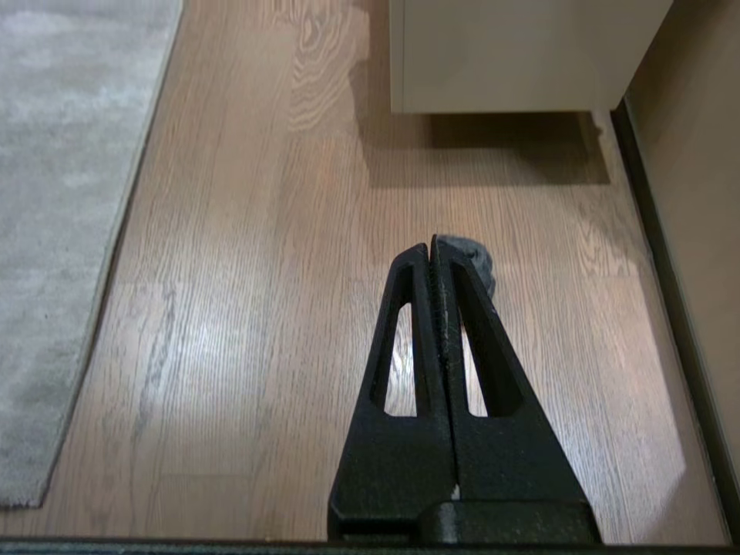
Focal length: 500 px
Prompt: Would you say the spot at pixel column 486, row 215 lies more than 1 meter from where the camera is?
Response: No.

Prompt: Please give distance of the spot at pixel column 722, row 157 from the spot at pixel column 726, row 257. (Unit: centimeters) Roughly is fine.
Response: 13 centimeters.

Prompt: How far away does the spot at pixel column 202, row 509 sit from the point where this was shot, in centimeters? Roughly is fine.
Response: 68 centimeters.

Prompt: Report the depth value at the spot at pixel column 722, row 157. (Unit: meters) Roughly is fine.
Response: 0.62 meters.

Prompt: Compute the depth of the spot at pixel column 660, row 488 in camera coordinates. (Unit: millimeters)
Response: 646 millimeters.

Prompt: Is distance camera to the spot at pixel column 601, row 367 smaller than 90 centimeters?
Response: Yes.

